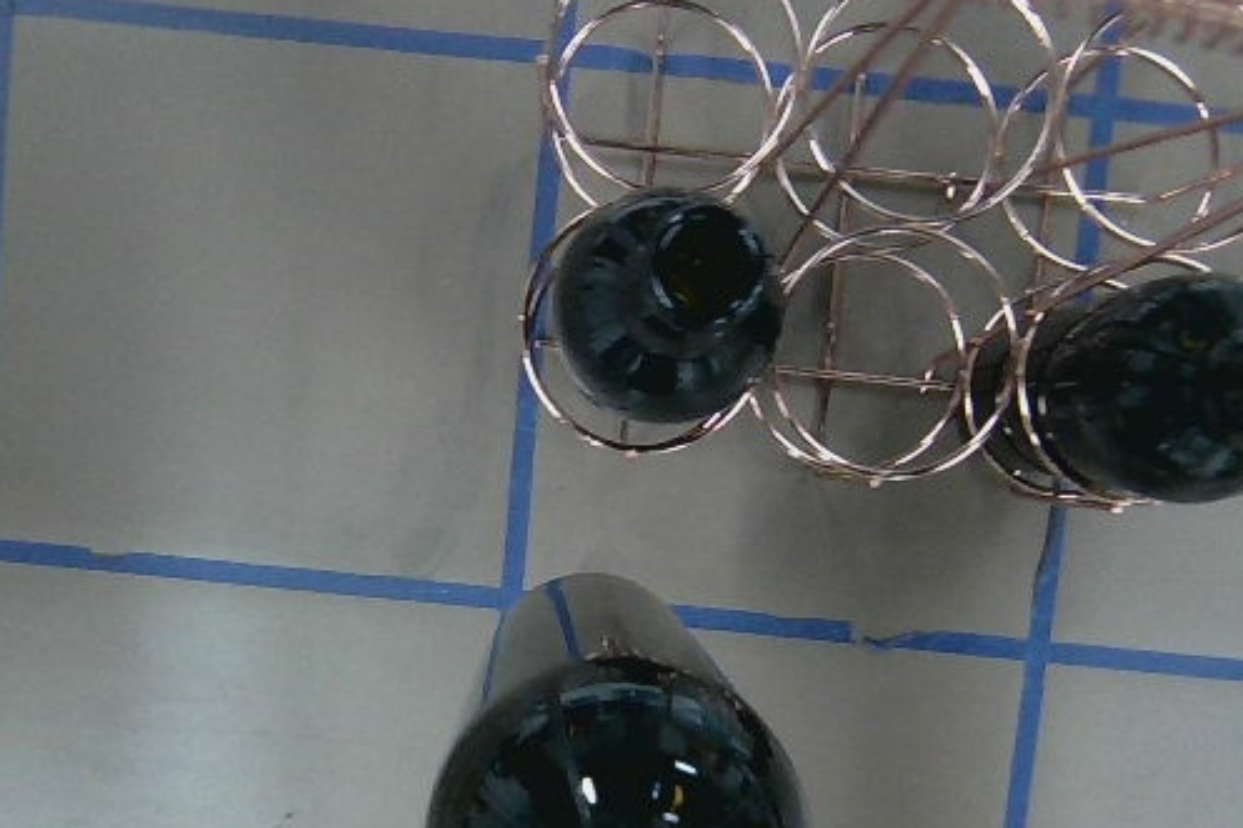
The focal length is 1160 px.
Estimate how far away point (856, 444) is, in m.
0.51
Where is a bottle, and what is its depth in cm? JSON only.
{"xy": [669, 296], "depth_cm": 25.9}
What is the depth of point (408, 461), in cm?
51.6
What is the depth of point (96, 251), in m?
0.51
